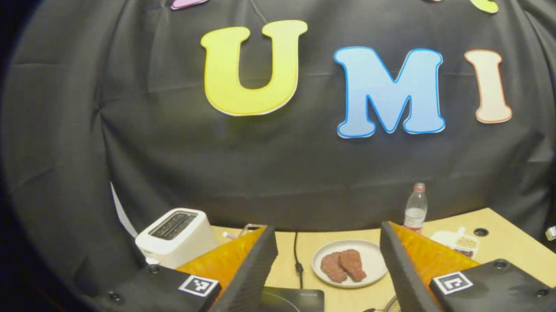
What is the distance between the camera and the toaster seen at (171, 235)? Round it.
49 centimetres
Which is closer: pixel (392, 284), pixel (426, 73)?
pixel (392, 284)
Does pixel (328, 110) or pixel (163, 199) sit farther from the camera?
pixel (163, 199)
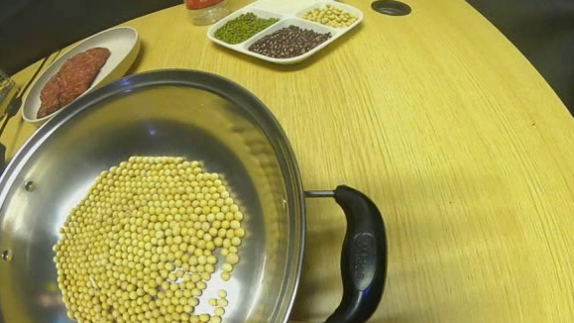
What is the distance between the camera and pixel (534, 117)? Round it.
24 centimetres
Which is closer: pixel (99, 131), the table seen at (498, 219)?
the table seen at (498, 219)
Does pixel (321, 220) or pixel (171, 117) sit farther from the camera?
pixel (171, 117)
